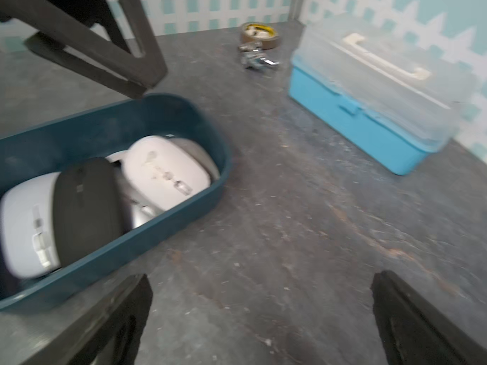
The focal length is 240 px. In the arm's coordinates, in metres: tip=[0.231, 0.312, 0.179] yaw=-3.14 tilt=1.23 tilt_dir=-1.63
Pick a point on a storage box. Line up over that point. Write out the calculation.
Storage box: at (146, 242)
Where the gripper would land: (232, 353)
Error right in the image ≈ -0.093 m
Error up in the image ≈ 0.075 m
Image right, in the arm's axes = (cos(yaw), sin(yaw)) = (cos(-3.14), sin(-3.14)) = (-1.000, -0.002)
Image up, in the arm's axes = (-sin(yaw), cos(yaw)) = (0.002, -1.000)
Move = error right × image right + error up × image up = -0.093 × (-1.000, -0.002) + 0.075 × (0.002, -1.000) = (0.093, -0.075) m
New position = tip + move = (0.231, 0.312) + (0.093, -0.075) = (0.324, 0.237) m
Distance to move = √(0.093² + (-0.075)²) = 0.119 m
Lined up before the move (within 0.02 m)? 0.119 ≥ 0.02, so no
